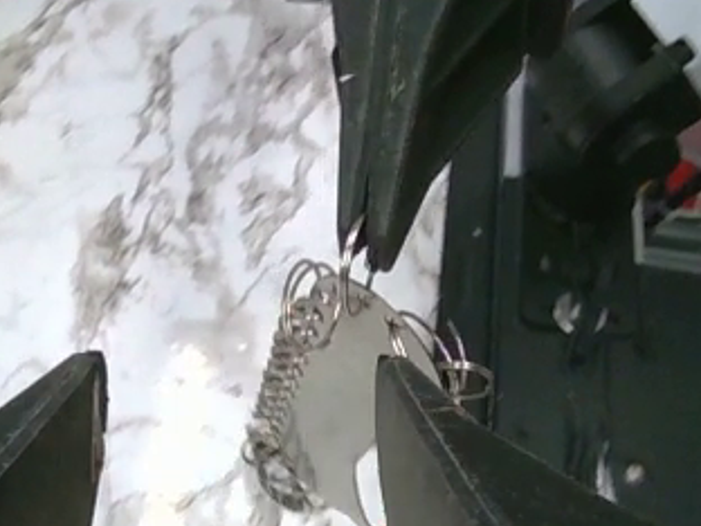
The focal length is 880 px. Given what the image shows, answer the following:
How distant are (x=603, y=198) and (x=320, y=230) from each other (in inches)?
6.72

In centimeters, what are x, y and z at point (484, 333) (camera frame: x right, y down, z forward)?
(7.8, 4.2, 53.2)

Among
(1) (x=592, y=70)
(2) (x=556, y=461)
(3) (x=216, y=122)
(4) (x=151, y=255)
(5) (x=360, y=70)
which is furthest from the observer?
(3) (x=216, y=122)

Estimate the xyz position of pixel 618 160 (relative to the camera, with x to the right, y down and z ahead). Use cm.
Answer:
(13.9, -5.3, 47.0)

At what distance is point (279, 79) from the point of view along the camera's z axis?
0.62 meters

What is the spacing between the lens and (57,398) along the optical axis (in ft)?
0.38

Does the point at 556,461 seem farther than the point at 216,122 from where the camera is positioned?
No

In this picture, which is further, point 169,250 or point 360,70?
point 169,250

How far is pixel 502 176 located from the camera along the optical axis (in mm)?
594

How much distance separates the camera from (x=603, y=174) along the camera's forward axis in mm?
493

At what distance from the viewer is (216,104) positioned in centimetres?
60.2

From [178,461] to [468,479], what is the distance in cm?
40.2

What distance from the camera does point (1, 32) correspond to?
61.9 cm

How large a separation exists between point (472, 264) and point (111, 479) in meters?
0.25

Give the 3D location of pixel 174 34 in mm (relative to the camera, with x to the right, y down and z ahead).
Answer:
(-129, -166, 632)

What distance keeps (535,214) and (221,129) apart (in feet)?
0.70

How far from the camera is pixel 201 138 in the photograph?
58.6cm

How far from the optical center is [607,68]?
45.8cm

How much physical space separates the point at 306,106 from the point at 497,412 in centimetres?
24.5

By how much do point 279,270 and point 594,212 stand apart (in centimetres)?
19.4

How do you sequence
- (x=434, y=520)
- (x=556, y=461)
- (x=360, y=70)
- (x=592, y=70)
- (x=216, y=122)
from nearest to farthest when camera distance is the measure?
(x=434, y=520)
(x=360, y=70)
(x=592, y=70)
(x=556, y=461)
(x=216, y=122)

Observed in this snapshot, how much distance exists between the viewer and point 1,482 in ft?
0.29

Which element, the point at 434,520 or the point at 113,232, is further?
the point at 113,232
